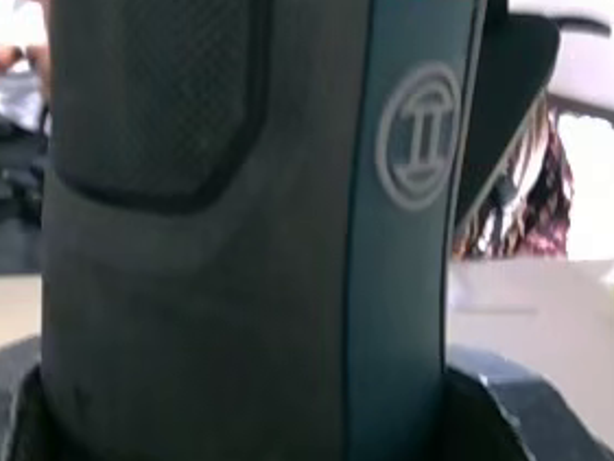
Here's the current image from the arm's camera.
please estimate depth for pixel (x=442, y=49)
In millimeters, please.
66 millimeters

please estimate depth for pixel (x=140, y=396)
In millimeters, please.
68 millimeters

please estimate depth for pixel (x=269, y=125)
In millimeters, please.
62 millimeters

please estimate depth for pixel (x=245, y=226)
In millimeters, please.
63 millimeters

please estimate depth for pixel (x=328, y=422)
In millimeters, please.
68 millimeters

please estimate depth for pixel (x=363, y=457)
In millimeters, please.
71 millimeters

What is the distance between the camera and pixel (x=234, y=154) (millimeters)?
62 millimeters

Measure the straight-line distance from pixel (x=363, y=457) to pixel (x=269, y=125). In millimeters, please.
29 millimeters

